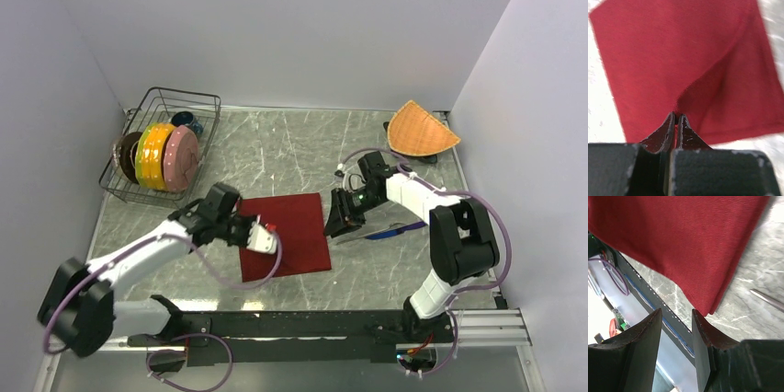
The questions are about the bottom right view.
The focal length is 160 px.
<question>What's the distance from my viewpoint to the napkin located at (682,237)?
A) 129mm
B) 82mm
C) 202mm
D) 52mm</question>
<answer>C</answer>
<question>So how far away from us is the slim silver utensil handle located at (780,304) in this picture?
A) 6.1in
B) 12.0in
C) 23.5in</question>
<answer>A</answer>
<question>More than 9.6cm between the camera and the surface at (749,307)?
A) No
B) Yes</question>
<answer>B</answer>
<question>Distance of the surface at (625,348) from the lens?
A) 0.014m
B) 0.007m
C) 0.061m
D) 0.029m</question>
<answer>C</answer>
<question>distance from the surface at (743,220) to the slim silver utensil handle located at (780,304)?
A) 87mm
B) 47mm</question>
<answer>A</answer>
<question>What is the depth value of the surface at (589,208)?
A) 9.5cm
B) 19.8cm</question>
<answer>B</answer>
